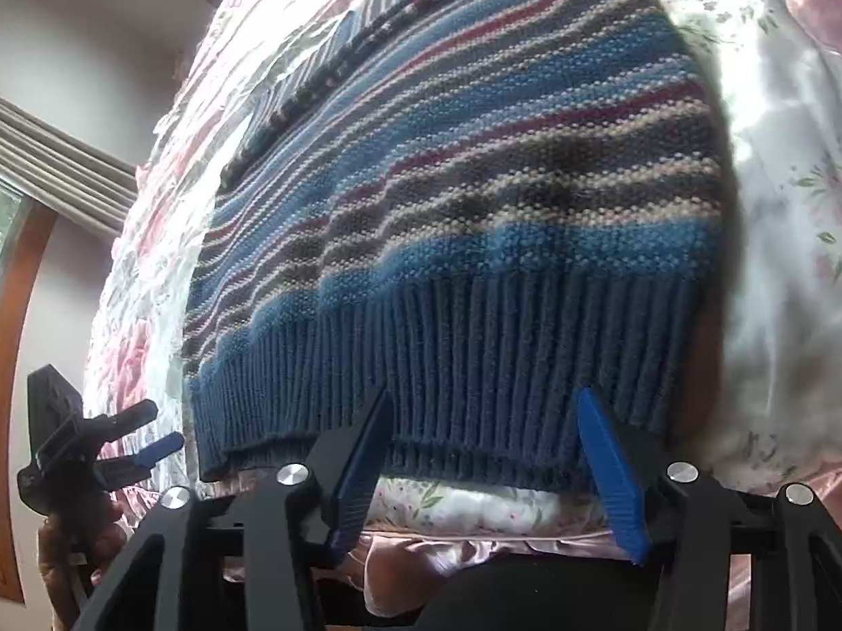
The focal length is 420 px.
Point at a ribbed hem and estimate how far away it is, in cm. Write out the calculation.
Position in the image: (482, 363)
Edge pixels: (443, 479), (448, 278)
Apparent span = √((448 - 443)² + (479 - 278)²) = 201 px
Physical span ≈ 9.0 cm
Distance from the camera = focal length · physical span / apparent span = 420 · 9.0 / 201 = 18.8 cm
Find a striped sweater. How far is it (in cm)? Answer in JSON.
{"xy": [471, 212], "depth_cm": 19.0}
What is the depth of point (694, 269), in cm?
12.8
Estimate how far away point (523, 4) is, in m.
0.23
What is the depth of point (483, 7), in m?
0.25
